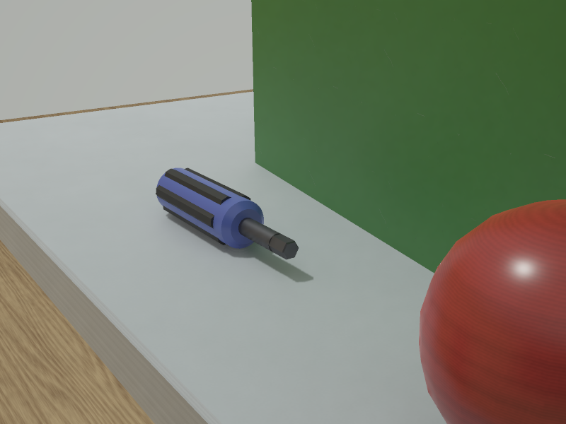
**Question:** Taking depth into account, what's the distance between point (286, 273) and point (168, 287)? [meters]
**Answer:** 0.048 m

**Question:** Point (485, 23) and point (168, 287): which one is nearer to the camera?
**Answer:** point (485, 23)

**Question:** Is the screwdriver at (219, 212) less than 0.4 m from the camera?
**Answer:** yes

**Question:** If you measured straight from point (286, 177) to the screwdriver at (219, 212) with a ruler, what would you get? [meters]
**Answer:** 0.108 m

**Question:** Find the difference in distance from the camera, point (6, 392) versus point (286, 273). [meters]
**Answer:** 1.393 m

